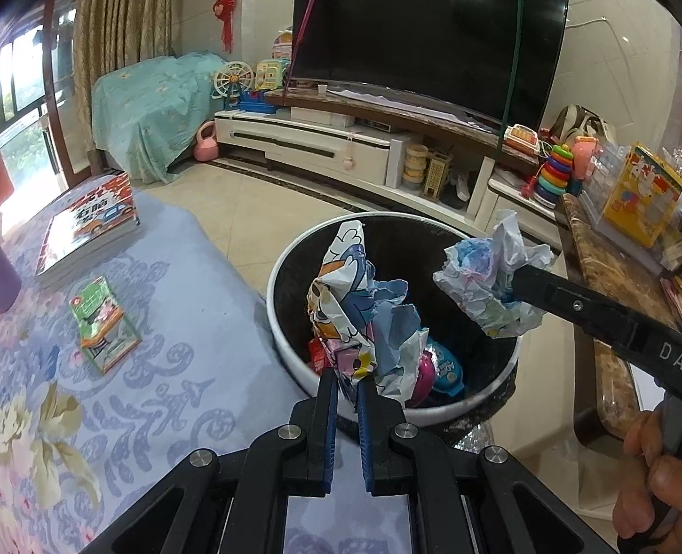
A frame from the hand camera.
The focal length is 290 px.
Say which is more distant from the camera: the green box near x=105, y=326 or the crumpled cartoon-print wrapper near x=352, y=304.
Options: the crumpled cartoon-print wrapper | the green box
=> the green box
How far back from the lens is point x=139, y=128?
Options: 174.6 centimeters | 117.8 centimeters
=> 117.8 centimeters
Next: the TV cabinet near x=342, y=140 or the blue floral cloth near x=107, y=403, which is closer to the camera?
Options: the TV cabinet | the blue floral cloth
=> the blue floral cloth
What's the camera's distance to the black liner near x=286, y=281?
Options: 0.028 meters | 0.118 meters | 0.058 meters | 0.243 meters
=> 0.243 meters
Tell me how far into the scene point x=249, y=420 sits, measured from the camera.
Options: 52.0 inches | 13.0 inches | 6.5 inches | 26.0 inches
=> 6.5 inches
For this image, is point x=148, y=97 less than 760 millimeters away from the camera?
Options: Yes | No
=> No
